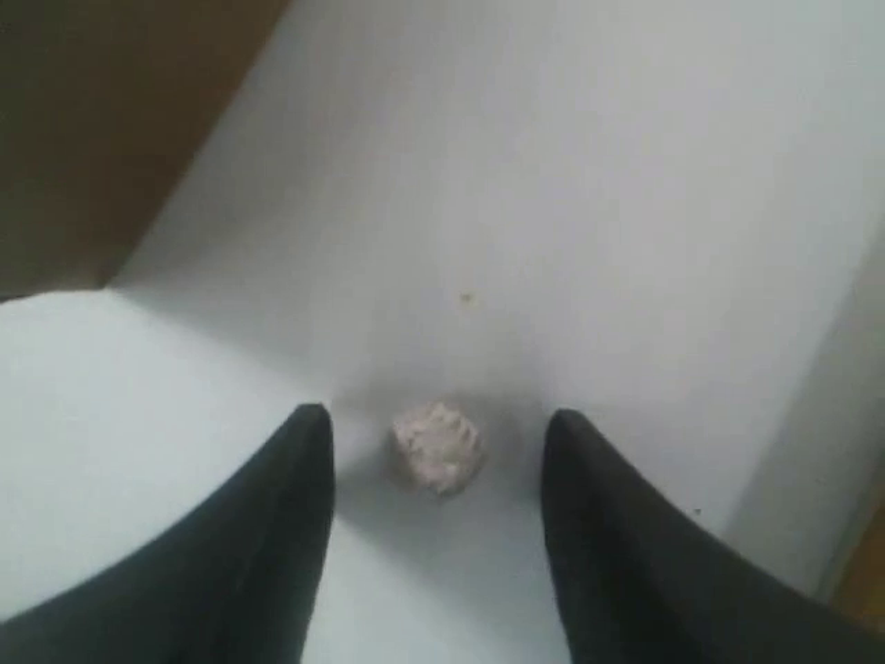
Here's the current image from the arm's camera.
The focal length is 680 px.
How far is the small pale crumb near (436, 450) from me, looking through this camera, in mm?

Looks like 122 mm.

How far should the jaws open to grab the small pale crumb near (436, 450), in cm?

I'd say 1.7 cm.

